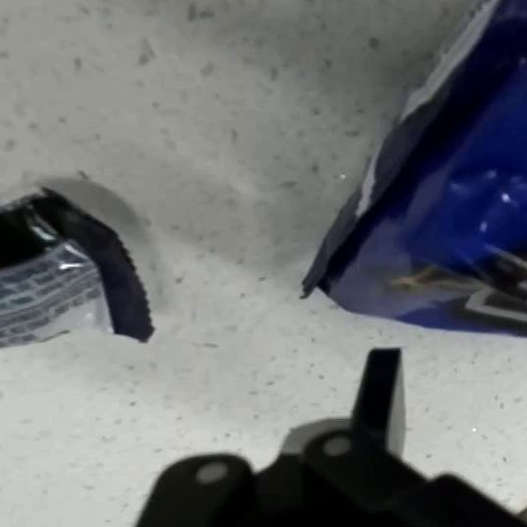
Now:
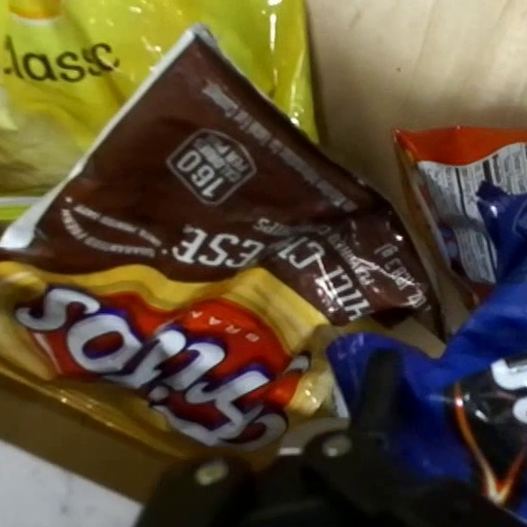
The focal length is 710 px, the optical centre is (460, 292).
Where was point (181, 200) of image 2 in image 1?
out of view
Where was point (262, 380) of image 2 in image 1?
out of view
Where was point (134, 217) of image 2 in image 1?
out of view
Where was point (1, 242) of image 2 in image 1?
out of view
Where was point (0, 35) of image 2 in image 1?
out of view
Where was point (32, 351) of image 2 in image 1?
out of view
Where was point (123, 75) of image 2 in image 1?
out of view
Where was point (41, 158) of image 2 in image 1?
out of view
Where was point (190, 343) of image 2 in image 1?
out of view
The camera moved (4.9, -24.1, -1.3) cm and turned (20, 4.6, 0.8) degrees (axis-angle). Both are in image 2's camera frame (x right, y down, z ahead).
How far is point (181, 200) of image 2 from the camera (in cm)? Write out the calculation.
Same point in image 1: out of view, so can't triangulate
Depth by eye ~ 18.4 cm
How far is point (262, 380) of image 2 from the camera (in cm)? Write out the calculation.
Same point in image 1: out of view, so can't triangulate
Depth by eye ~ 22.4 cm
